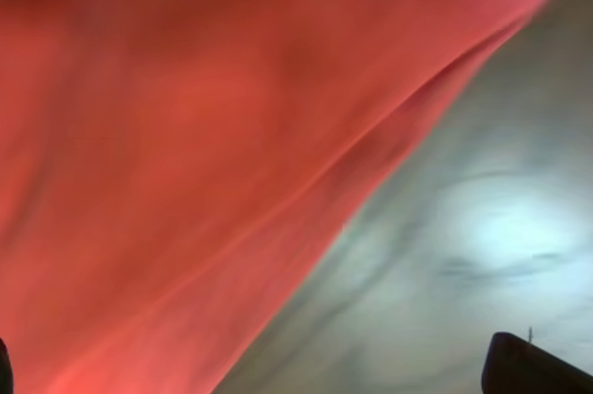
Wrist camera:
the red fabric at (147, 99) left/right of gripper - left
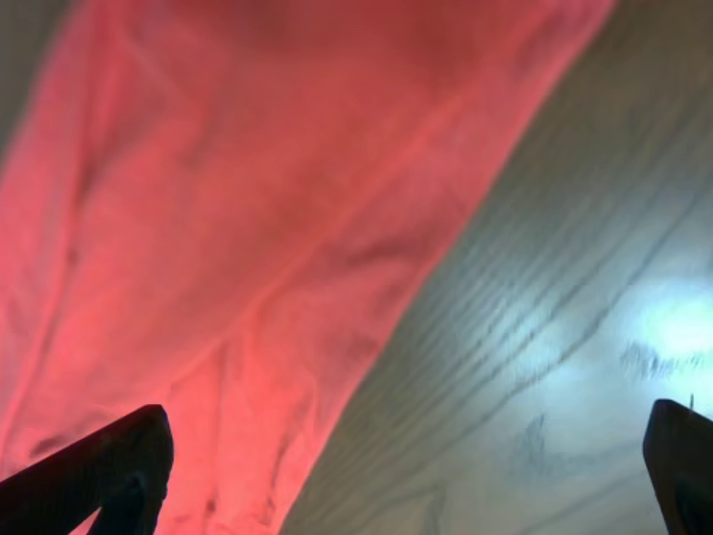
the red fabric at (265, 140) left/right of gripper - left
